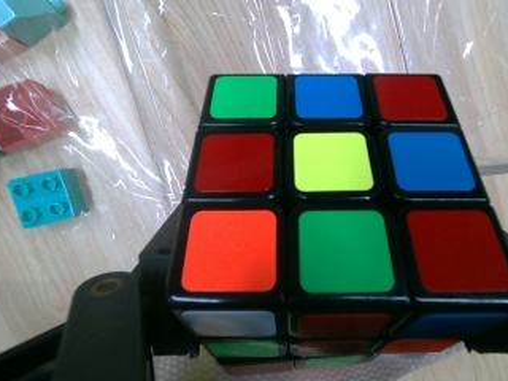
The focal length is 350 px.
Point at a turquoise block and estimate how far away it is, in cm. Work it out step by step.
Pixel: (46, 194)
Endpoints: (41, 173), (53, 222)
Span in the image = sqrt((53 - 41)^2 + (222 - 173)^2) = 50 px
Physical span ≈ 3.1 cm
Distance = focal length * physical span / span in the image = 350 * 3.1 / 50 = 21.7 cm
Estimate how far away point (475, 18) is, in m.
0.263
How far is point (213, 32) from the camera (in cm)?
23.4
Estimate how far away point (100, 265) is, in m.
0.241
